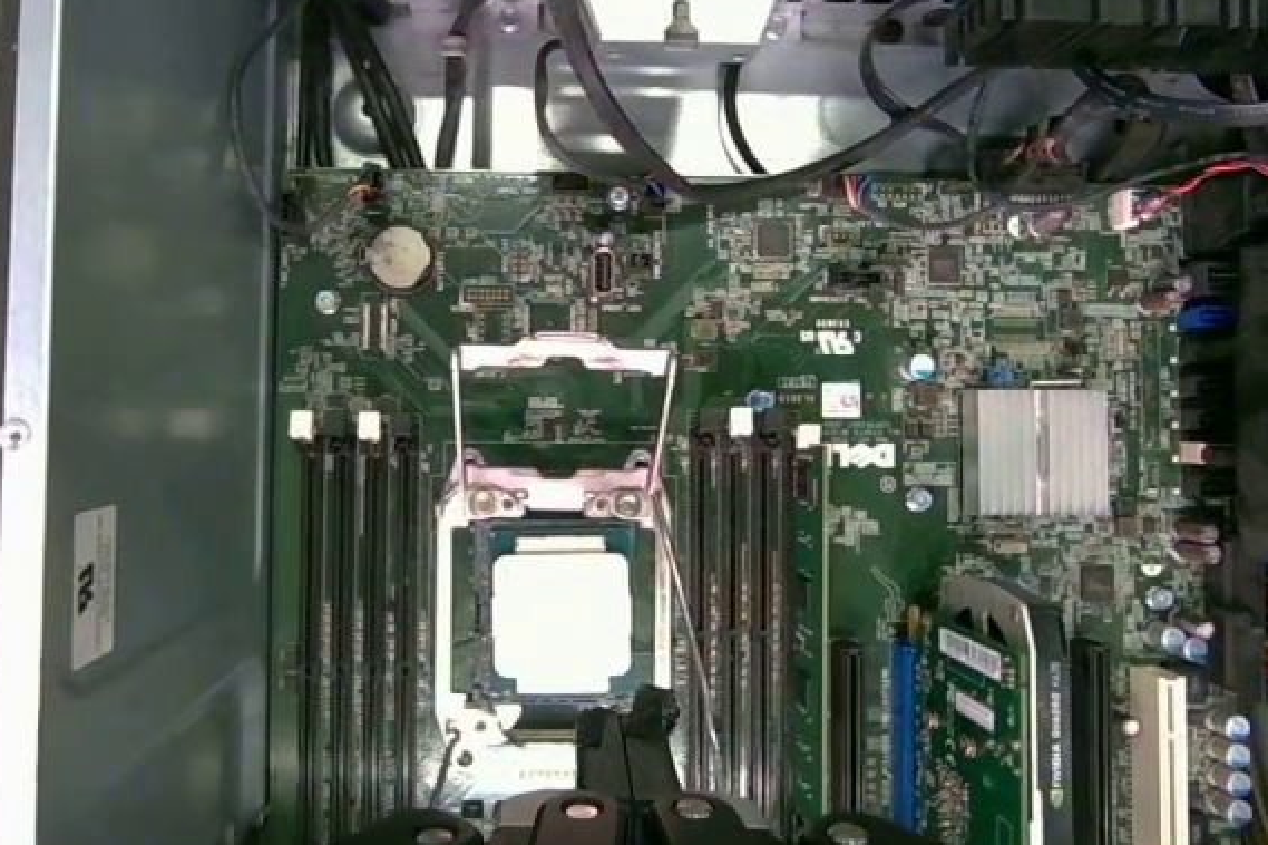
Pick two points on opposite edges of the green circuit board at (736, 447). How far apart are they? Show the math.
Physical size ≈ 19.1 cm
Edge pixels: (736, 210), (736, 792)
Size in the image = 792 − 210 = 582 px
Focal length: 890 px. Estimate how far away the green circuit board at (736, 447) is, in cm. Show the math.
Distance = focal length × physical size ÷ size in the image = 890 × 19.1 ÷ 582 = 29.2 cm
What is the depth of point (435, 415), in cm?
28.8
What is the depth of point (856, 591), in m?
0.291
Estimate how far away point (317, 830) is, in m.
0.278
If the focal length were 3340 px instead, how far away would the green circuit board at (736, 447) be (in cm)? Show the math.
Distance = focal length × physical size ÷ size in the image = 3340 × 19.1 ÷ 582 = 109.6 cm
